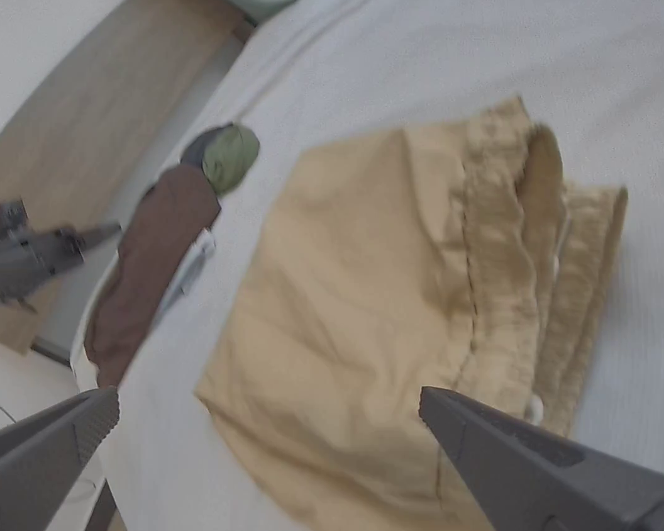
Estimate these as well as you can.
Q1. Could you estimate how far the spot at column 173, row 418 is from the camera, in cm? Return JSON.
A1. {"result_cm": 28.7}

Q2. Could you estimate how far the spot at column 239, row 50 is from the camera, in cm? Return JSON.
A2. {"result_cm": 111.8}

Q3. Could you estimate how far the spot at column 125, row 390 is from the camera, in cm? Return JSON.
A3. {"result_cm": 38.6}

